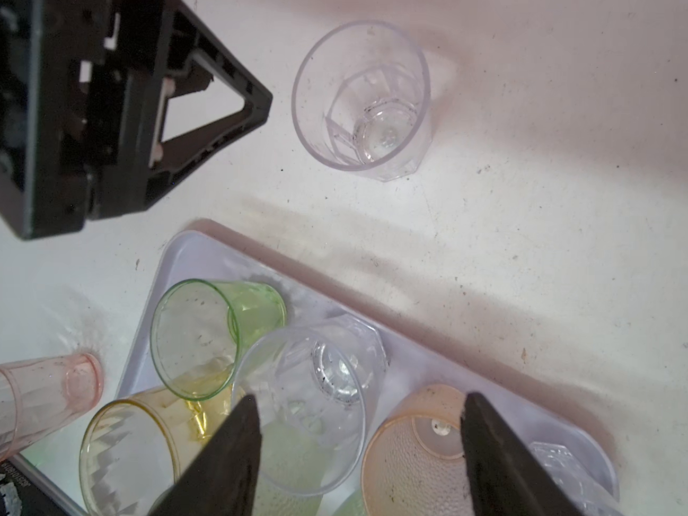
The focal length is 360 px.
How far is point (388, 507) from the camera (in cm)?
19.7
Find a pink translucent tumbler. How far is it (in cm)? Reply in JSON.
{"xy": [27, 398], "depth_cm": 31.2}
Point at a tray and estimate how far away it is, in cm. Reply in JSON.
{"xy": [197, 256], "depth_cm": 34.0}
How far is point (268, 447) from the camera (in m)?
0.225
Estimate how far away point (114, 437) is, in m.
0.256
